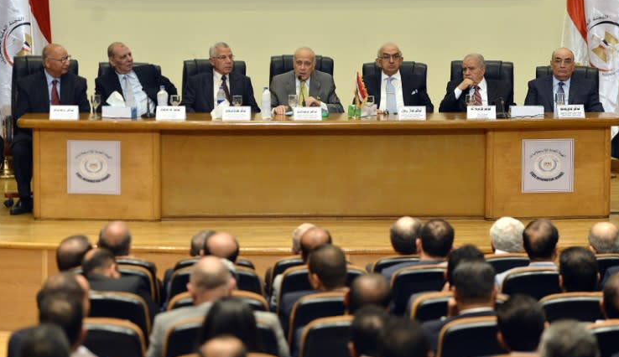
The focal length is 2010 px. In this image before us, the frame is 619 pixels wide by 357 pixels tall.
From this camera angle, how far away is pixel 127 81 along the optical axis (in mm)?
16063

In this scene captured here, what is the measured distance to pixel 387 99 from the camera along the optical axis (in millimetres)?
16344

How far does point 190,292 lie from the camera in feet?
24.6

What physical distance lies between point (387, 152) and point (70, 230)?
2.32m

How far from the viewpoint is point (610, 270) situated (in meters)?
9.19

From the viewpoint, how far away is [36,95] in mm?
15235

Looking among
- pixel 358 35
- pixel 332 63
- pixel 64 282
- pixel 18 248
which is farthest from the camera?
pixel 358 35

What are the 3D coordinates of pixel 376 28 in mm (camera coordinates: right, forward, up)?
(651, 19611, 1469)

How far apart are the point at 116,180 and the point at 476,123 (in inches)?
98.2

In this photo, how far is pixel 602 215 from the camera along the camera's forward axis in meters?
14.2

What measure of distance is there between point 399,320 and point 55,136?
26.4 ft

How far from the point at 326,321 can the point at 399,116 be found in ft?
22.7

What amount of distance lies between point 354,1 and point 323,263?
11710mm

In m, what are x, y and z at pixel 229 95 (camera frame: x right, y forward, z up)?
(-0.64, 15.98, 0.66)

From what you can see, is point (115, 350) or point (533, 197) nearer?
point (115, 350)

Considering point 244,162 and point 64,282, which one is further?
point 244,162

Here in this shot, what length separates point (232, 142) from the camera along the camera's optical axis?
45.8 ft

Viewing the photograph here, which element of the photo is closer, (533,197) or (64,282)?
(64,282)

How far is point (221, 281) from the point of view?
735 cm

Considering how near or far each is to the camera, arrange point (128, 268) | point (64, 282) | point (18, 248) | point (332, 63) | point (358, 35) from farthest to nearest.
point (358, 35) → point (332, 63) → point (18, 248) → point (128, 268) → point (64, 282)

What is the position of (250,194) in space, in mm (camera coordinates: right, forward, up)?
(-414, 14070, -109)

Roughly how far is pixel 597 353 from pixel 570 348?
16 centimetres

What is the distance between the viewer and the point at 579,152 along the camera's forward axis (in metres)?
14.0
